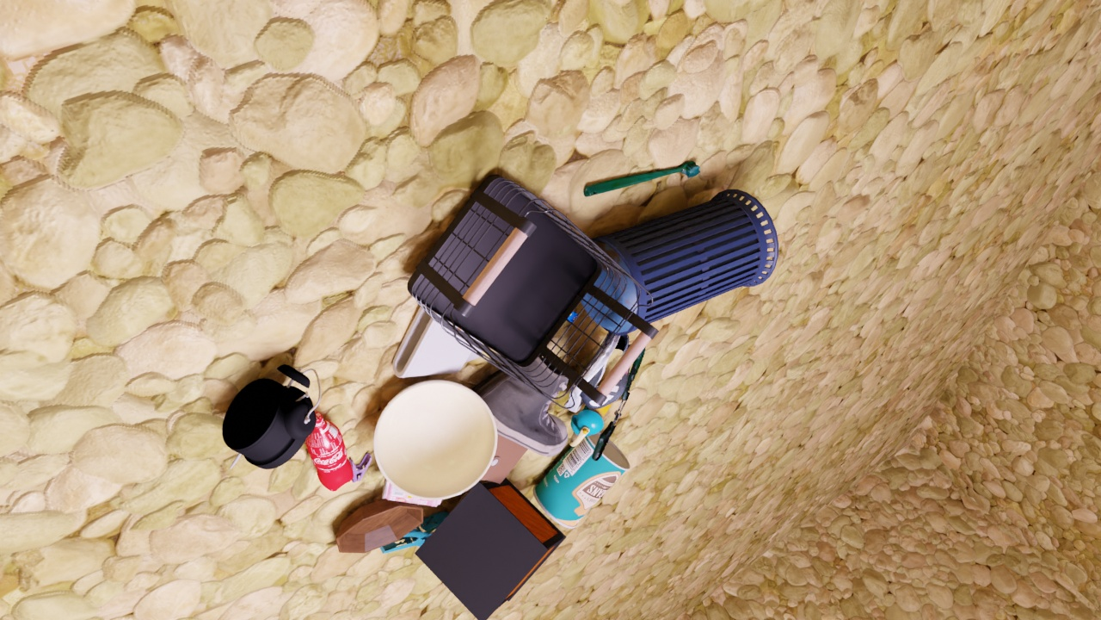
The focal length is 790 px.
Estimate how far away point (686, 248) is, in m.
0.97
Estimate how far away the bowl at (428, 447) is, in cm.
99.2
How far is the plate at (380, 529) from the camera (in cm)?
111.5
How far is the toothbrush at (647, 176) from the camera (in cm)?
98.7
